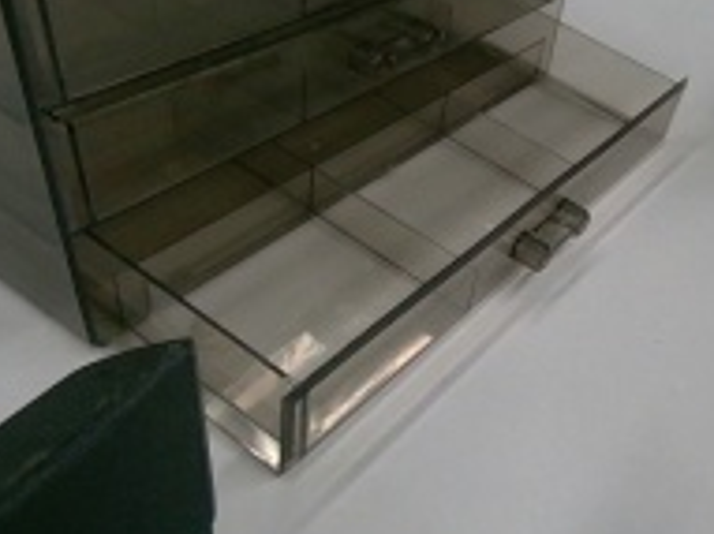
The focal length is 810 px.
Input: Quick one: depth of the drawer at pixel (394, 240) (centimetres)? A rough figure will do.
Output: 27
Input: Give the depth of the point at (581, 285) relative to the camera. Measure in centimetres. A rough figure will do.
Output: 27
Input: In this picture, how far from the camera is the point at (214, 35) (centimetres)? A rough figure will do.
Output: 21
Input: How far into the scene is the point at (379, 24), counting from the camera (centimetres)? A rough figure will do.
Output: 26
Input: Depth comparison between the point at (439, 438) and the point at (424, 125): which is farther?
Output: point at (424, 125)
